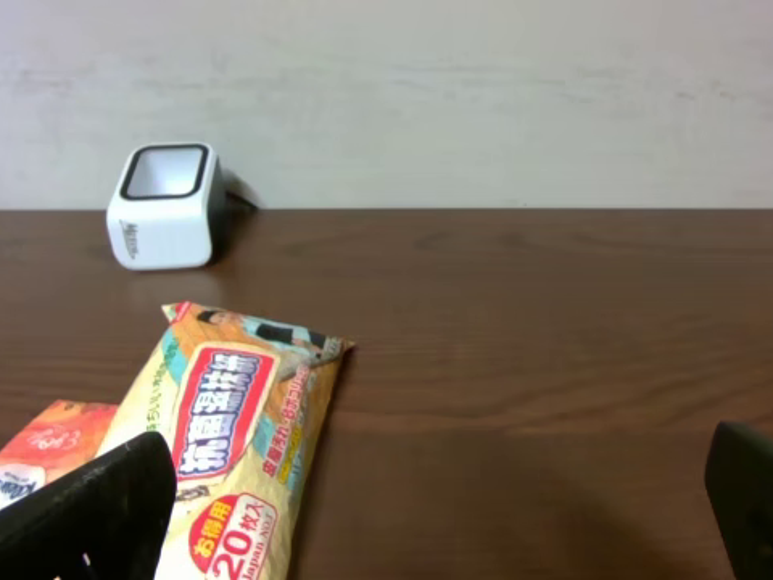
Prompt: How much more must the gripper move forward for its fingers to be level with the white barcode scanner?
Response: 37.3 cm.

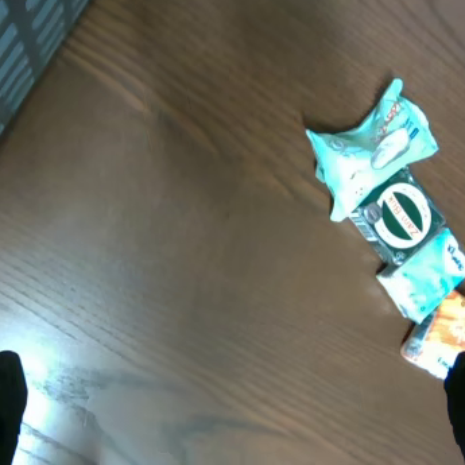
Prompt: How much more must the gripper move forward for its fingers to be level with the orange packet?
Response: 23.1 cm.

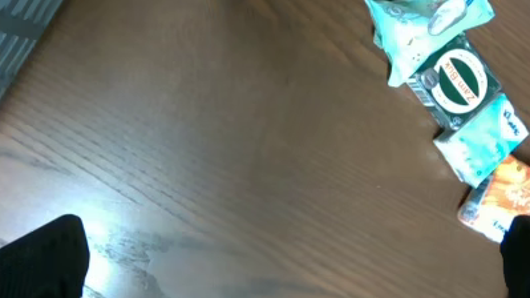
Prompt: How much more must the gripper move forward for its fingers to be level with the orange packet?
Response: 23.1 cm.

